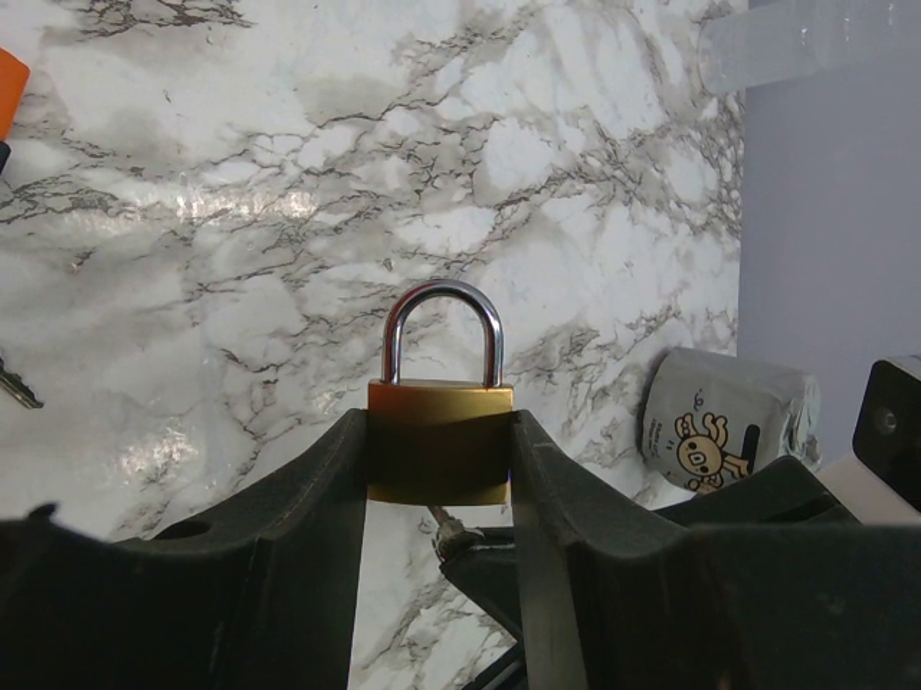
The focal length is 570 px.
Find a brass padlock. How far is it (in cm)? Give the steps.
Pixel: (439, 446)
Edge pixels: (435, 503), (445, 279)
Apparent size = sqrt((445 - 435)^2 + (503 - 279)^2) = 224 px
Physical size: about 5.6 cm
Distance from the camera = focal length * physical size / apparent size = 570 * 5.6 / 224 = 14.2 cm
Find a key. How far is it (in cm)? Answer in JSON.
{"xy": [10, 381], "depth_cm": 18.4}
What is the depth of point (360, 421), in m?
0.135
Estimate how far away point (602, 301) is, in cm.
43.6
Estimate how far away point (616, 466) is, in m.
0.477
